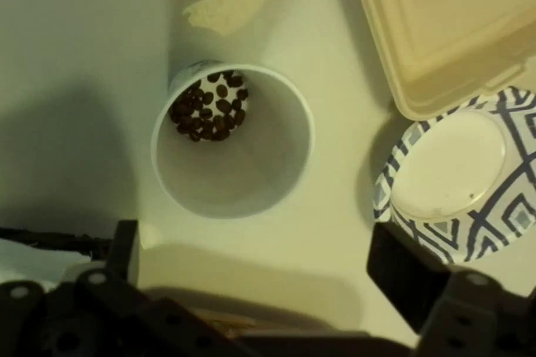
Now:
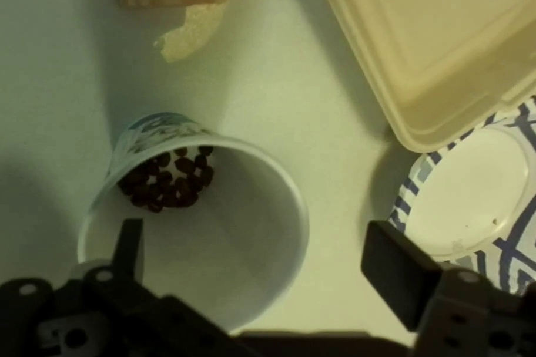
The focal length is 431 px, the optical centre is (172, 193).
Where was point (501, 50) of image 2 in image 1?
[493, 46]
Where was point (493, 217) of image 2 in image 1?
[471, 192]
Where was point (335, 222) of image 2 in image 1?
[337, 175]
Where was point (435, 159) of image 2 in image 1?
[424, 127]
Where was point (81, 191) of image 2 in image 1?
[138, 117]
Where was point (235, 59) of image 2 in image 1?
[276, 25]
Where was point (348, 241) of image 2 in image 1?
[346, 192]
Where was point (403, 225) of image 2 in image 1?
[391, 179]
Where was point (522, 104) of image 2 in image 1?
[501, 91]
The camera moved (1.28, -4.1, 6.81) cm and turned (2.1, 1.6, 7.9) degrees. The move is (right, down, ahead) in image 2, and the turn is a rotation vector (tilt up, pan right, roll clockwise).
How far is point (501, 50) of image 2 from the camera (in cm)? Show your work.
In image 1: (493, 46)
Lens distortion: small
With the camera's turn undone = (493, 46) rotated by (-2.1, -1.6, -7.9) degrees = (449, 26)
Shift in x = 449 - 501 = -52 px
Pixels from centre = 449 - 172 = 277 px
Depth = (focal length * move right - pixels from centre * move ahead) / shift = (431 * 1.28 - 277 * 6.81) / (-52) = (551.68 - 1886.37) / (-52) = -1334.69 / (-52) = 25.7 cm
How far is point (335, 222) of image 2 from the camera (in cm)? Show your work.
In image 1: (337, 175)
Lens distortion: small
With the camera's turn undone = (337, 175) rotated by (-2.1, -1.6, -7.9) degrees = (320, 169)
Shift in y = 169 - 222 = -53 px
Pixels from centre = 169 - 193 = -24 px
Depth = (focal length * move down - pixels from centre * move ahead) / shift = (431 * (-4.1) - (-24) * 6.81) / (-53) = (-1767.1 - (-163.44)) / (-53) = -1603.66 / (-53) = 30.3 cm
